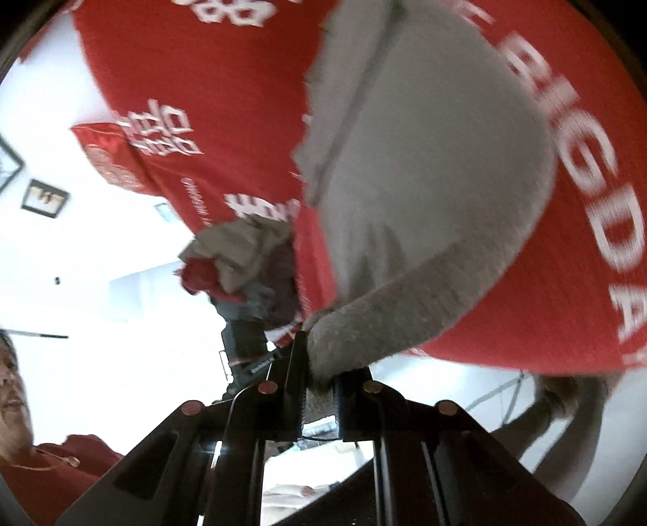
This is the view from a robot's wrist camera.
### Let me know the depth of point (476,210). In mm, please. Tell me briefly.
I'd estimate 118 mm.

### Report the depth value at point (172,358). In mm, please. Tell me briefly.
2235 mm from the camera.

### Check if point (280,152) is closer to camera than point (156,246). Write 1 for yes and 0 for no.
1

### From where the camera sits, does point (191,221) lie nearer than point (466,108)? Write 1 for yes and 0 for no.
0

